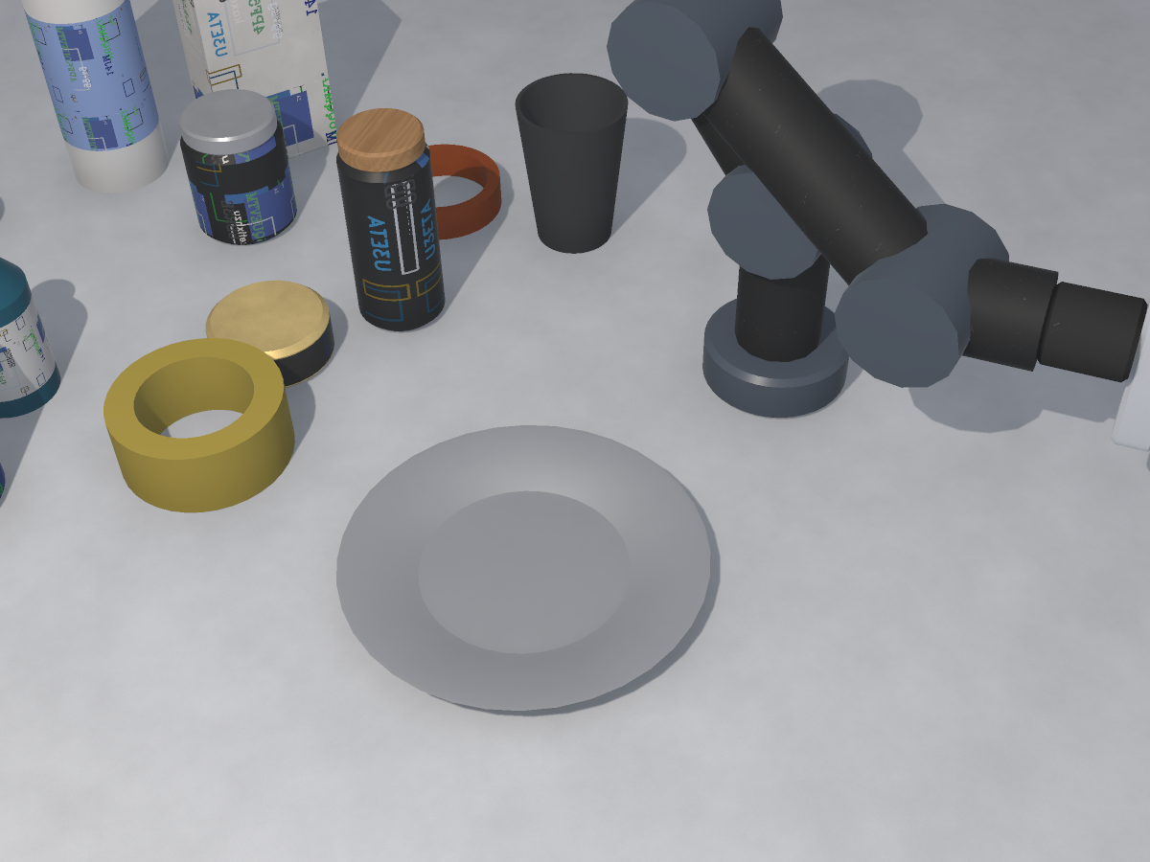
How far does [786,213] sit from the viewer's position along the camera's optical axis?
0.88m

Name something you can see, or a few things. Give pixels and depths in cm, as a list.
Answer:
- jar (238, 167): 108.6 cm
- plate (523, 567): 90.0 cm

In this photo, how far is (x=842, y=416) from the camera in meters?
0.99

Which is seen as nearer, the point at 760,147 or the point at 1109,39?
the point at 760,147

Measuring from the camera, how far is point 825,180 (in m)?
0.85

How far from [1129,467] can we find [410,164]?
50.4 centimetres

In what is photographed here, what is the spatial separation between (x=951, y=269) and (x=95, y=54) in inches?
26.02

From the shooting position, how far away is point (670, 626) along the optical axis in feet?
2.80

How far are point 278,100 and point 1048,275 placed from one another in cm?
63.8

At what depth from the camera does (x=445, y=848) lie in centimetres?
77.1

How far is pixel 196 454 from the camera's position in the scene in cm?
91.2

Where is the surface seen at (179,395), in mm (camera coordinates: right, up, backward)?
(-263, 24, -992)

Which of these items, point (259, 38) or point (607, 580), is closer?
point (607, 580)

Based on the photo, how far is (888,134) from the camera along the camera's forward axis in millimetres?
1233

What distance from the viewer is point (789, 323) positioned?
0.96 meters

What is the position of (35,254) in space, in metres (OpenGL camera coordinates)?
(-0.412, 0.135, -1.138)

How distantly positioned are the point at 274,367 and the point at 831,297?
40.3cm

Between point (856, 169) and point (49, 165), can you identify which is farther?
point (49, 165)
